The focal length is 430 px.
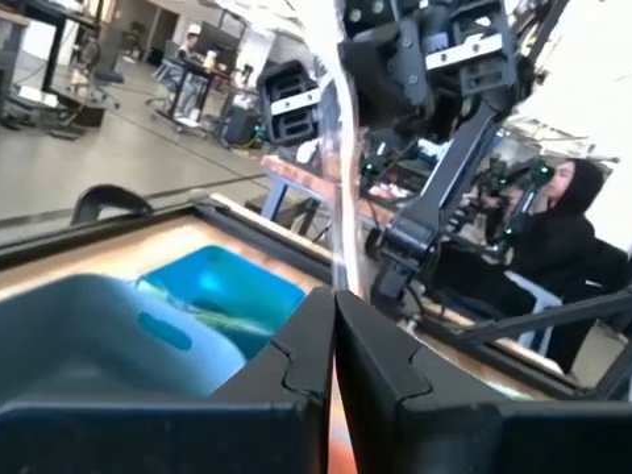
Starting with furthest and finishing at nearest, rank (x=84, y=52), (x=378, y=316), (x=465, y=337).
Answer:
(x=84, y=52) → (x=465, y=337) → (x=378, y=316)

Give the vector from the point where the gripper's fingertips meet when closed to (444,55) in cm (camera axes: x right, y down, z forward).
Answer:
(8.3, -14.3, 18.6)

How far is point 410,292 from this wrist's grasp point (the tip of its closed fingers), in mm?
655

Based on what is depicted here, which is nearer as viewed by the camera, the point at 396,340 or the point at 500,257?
the point at 396,340

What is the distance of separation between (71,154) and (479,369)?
373.0 centimetres

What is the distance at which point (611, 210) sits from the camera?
444.9 centimetres

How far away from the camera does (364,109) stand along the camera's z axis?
0.993ft

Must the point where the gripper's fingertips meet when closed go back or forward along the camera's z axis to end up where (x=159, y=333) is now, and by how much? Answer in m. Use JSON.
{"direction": "forward", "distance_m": 0.201}

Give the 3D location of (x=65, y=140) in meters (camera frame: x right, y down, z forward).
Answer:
(-2.278, -0.878, 3.737)

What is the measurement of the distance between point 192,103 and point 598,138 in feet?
14.424

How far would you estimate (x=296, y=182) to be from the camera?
5.954 feet

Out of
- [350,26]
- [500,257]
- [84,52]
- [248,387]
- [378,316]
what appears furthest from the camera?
[84,52]

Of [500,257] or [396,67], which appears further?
[500,257]

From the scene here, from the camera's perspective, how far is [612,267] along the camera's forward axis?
76.92 inches

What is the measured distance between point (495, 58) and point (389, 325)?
0.270 m

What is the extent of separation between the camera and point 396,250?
704 mm

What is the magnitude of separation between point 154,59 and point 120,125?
2.910ft

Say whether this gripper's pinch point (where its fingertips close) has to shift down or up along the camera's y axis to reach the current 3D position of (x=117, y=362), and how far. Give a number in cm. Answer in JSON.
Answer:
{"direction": "down", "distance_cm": 7.7}

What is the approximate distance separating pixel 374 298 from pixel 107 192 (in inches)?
17.22

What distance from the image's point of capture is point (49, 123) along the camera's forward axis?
12.197 ft

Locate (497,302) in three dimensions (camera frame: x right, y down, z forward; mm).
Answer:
(854, 310, 2059)

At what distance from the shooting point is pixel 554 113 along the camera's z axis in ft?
14.004

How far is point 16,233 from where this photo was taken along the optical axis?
206.2 centimetres

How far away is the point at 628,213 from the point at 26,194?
5.293m

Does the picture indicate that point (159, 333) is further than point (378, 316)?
Yes

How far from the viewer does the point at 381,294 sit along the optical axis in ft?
2.326

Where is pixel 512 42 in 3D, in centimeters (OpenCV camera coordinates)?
(12.6, -12.5, 28.1)
